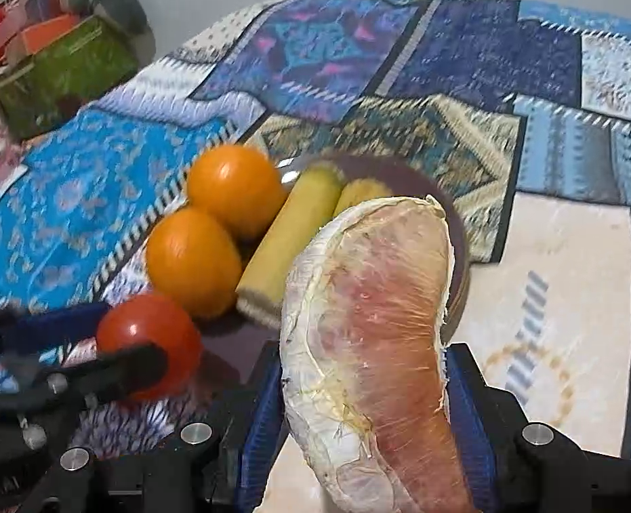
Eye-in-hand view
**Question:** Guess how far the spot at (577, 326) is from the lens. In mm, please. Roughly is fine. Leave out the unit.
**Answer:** 198

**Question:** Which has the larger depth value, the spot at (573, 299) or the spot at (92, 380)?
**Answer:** spot at (573, 299)

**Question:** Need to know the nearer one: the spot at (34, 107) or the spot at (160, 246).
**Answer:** spot at (160, 246)

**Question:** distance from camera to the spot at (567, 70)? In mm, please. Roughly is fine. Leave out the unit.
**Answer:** 351

